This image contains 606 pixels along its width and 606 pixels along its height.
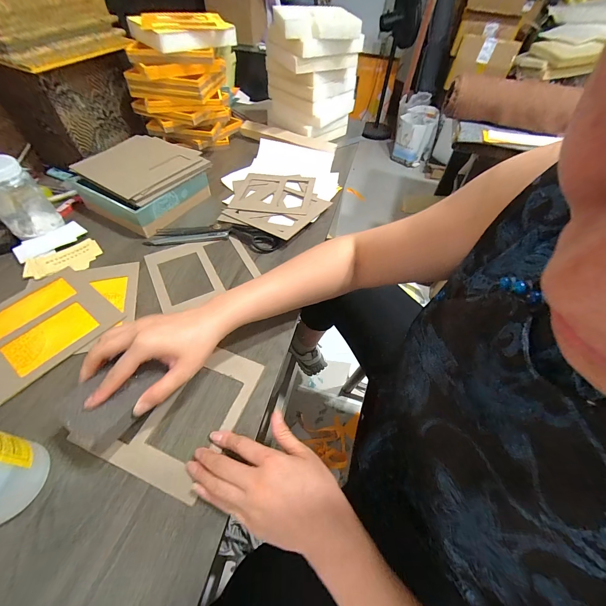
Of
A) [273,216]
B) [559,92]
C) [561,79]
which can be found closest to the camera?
[273,216]

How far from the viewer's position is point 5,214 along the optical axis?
1.556 feet

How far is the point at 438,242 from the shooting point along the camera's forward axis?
1.008ft

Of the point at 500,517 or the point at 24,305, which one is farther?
the point at 24,305

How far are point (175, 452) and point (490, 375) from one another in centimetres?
32.7

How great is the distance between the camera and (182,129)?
0.682 metres

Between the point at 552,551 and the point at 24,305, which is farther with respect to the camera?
the point at 24,305

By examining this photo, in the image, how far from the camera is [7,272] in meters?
0.460

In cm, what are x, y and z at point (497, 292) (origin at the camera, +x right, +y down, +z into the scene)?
(16.0, -0.9, 22.8)

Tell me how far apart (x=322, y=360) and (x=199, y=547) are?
70.1 centimetres

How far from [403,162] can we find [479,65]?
71.6 centimetres

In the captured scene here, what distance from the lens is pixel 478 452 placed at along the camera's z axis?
217mm

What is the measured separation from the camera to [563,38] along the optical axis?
5.119ft

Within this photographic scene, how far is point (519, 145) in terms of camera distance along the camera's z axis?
87.4 centimetres

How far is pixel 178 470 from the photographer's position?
1.002ft

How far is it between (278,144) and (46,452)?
0.753 meters

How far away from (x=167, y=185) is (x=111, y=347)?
36.8cm

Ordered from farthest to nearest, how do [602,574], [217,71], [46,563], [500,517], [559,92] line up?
1. [559,92]
2. [217,71]
3. [46,563]
4. [500,517]
5. [602,574]

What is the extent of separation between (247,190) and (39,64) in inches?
15.45

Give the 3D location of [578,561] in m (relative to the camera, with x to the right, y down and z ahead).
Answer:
(0.151, 0.142, 0.152)

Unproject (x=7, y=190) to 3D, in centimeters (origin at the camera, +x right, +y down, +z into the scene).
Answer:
(-46.9, -17.8, 44.0)

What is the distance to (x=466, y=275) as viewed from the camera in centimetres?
27.1

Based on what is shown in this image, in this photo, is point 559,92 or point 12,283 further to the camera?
point 559,92
